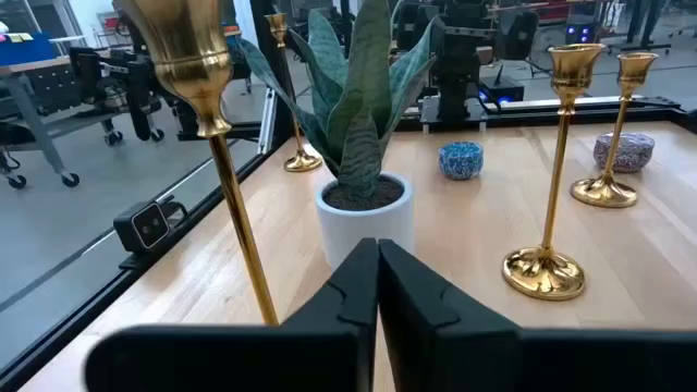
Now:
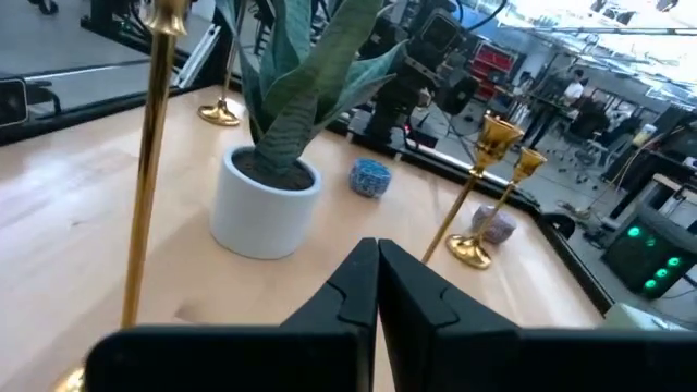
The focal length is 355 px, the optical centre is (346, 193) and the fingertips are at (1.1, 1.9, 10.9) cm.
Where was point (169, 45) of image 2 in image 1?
[221, 142]
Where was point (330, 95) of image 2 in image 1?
[382, 105]
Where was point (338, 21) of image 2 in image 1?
[359, 38]
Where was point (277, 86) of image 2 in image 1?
[332, 120]
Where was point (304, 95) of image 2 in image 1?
[359, 117]
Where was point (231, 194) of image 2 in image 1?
[334, 230]
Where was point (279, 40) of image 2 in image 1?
[318, 78]
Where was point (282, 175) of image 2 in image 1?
[372, 195]
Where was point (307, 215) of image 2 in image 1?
[409, 222]
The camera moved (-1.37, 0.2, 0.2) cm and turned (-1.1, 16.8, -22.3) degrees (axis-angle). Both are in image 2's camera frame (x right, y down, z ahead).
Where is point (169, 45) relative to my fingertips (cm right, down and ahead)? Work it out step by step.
Same point in image 1: (221, 142)
Lens distortion: small
With the camera's turn undone = (221, 142) rotated by (1.1, -16.8, 22.3) degrees = (126, 54)
Disparity in x = 126 - 169 = -43 px
Pixels from centre = 126 - 346 = -220 px
Depth = (focal length · move right - pixels from centre · move ahead) / disparity = (355 · (-1.37) - (-220) · 0.2) / (-43) = (-486.35 - (-44)) / (-43) = -442.35 / (-43) = 10.3 cm
Right of the camera = (x - centre x) · depth / focal length = (169 - 346) · 10.3 / 355 = -5.1 cm
Down from the camera = (y - centre y) · depth / focal length = (45 - 193) · 10.3 / 355 = -4.3 cm
From the fingertips = (right, down, depth) - fingertips = (-5.1, -4.3, 10.3) - (1.1, 1.9, 10.9) = (-6.2, -6.2, -0.6) cm
Is that point where the fingertips would close? no
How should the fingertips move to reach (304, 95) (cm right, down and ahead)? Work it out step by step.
Same point in image 1: (359, 117)
Lens distortion: small
With the camera's turn undone = (359, 117) rotated by (1.1, -16.8, 22.3) degrees = (286, 99)
Disparity in x = 286 - 304 = -18 px
Pixels from centre = 286 - 346 = -60 px
Depth = (focal length · move right - pixels from centre · move ahead) / disparity = (355 · (-1.37) - (-60) · 0.2) / (-18) = (-486.35 - (-12)) / (-18) = -474.35 / (-18) = 26.4 cm
Right of the camera = (x - centre x) · depth / focal length = (304 - 346) · 26.4 / 355 = -3.1 cm
Down from the camera = (y - centre y) · depth / focal length = (95 - 193) · 26.4 / 355 = -7.3 cm
From the fingertips = (right, down, depth) - fingertips = (-3.1, -7.3, 26.4) - (1.1, 1.9, 10.9) = (-4.2, -9.2, 15.5) cm
Is that point where the fingertips would close? no
